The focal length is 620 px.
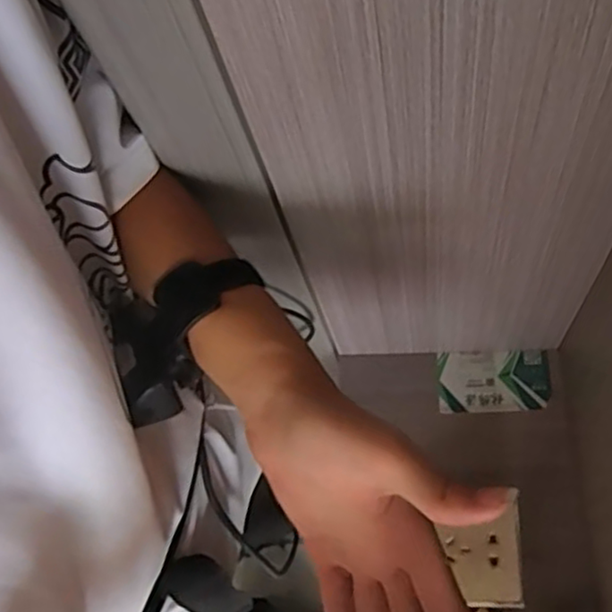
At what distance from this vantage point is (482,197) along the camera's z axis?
0.387m

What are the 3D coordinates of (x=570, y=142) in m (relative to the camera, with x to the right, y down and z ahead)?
(0.150, -0.092, 0.322)

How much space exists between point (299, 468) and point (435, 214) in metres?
0.184

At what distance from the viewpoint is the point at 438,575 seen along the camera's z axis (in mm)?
316

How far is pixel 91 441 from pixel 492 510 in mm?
187

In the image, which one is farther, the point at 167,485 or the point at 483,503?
the point at 167,485

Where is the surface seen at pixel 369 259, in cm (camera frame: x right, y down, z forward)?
(5.1, -3.7, 47.4)

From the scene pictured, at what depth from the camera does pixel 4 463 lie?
309mm

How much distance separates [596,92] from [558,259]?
7.81 inches

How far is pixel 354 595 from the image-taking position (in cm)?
35.3

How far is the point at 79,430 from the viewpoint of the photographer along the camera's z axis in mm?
322

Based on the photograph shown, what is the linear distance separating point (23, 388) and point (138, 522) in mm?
110

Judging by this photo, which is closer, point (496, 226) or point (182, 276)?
point (182, 276)

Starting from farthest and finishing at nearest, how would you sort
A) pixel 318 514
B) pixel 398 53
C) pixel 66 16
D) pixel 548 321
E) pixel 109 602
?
pixel 548 321 > pixel 109 602 > pixel 318 514 > pixel 66 16 > pixel 398 53

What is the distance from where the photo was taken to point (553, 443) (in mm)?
636

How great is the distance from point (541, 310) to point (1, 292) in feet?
1.467

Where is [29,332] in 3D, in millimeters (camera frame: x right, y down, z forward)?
(-108, 7, 284)

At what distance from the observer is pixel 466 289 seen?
0.512 m

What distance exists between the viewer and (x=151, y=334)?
383mm

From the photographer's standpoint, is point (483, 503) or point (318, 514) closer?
point (483, 503)

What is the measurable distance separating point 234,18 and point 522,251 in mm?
280

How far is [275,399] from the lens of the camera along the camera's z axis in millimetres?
333

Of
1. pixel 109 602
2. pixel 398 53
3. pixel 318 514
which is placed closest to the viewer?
pixel 398 53
